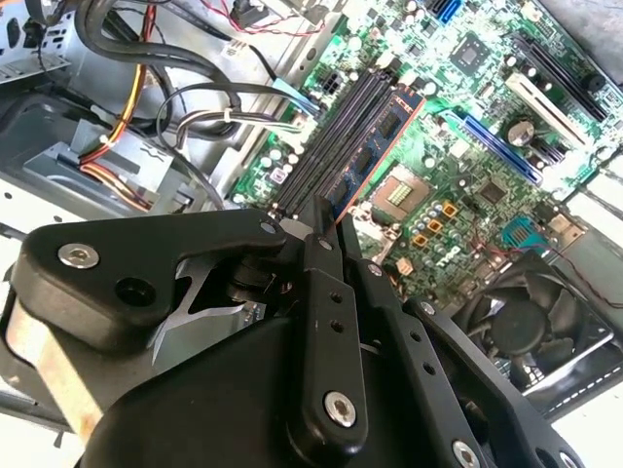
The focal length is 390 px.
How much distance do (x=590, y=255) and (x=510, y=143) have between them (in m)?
0.106

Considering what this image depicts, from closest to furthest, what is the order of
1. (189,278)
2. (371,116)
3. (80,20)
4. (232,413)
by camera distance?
(232,413)
(189,278)
(80,20)
(371,116)

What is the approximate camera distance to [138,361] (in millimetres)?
68

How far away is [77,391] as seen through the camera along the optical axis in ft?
0.200

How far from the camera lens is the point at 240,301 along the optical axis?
108 mm

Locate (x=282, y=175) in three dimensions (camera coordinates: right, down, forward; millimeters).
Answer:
(-22, -47, 310)

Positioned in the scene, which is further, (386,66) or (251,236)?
(386,66)

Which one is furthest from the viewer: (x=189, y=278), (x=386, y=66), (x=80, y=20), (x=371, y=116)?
(x=371, y=116)

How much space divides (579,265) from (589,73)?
14.4 centimetres

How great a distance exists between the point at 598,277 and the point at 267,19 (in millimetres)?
302

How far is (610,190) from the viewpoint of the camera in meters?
0.309

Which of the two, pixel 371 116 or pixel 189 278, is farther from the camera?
pixel 371 116

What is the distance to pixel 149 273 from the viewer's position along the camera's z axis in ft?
0.240

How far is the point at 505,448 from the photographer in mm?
79

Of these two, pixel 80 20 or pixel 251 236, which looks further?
pixel 80 20

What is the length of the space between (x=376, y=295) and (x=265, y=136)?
0.228 m

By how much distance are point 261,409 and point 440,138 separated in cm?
28.6

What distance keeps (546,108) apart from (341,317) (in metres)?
0.281

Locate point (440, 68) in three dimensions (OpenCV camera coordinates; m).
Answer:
(0.094, -0.119, 0.278)

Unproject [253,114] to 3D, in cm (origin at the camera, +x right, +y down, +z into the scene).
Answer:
(-3.5, -7.4, 23.9)

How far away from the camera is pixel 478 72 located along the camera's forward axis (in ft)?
0.919

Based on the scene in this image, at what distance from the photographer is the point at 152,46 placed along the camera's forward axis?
0.704ft

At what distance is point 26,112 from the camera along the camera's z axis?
22.2cm
